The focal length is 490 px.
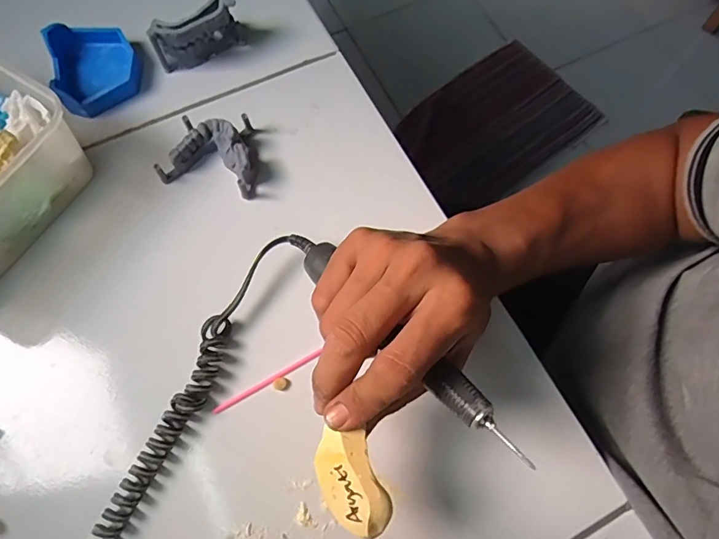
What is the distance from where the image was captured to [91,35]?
15.95 inches

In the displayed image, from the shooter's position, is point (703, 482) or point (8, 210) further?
point (8, 210)

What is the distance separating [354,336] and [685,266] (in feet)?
1.010

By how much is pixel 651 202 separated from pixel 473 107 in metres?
1.068

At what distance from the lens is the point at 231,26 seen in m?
0.403

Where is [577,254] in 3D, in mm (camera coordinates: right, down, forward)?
(163, -11, 362)

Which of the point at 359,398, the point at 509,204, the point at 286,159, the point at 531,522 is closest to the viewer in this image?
the point at 359,398

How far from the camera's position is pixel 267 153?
38.4cm

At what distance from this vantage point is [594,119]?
128.3cm

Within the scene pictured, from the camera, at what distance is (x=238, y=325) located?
336 millimetres

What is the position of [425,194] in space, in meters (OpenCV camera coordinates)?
(0.051, -0.058, 0.374)

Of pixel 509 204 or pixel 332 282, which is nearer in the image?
pixel 332 282

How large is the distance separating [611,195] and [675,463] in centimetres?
18.4

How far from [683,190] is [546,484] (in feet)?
0.768

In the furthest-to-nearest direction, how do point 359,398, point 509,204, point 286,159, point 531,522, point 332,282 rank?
point 286,159, point 509,204, point 531,522, point 332,282, point 359,398

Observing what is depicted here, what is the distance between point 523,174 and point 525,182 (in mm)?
22

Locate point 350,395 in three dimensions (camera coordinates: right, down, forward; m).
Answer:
(-0.004, 0.062, 0.240)

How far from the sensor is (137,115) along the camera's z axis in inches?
15.58

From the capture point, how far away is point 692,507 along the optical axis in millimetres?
246

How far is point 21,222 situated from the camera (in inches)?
13.20

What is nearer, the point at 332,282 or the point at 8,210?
the point at 332,282

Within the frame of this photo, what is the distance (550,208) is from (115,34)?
37.2cm

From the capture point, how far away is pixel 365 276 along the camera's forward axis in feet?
0.829
